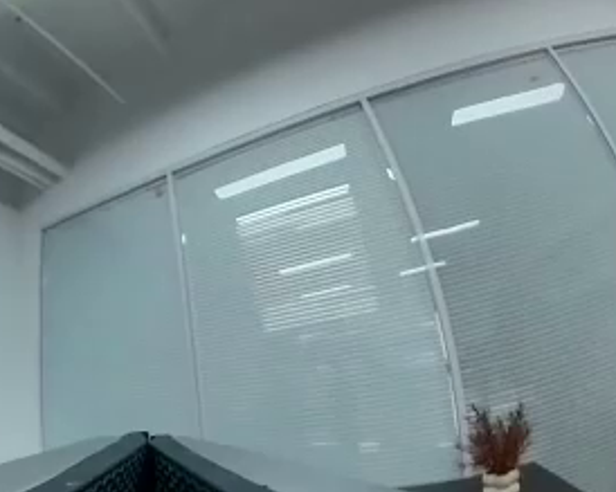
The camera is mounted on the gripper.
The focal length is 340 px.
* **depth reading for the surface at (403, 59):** 1.76 m
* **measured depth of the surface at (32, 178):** 1.73 m
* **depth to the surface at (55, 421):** 1.41 m
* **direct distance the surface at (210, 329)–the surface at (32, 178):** 1.63 m
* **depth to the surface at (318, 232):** 1.56 m
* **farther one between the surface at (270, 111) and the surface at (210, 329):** The surface at (270, 111)
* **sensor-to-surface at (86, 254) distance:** 1.70 m
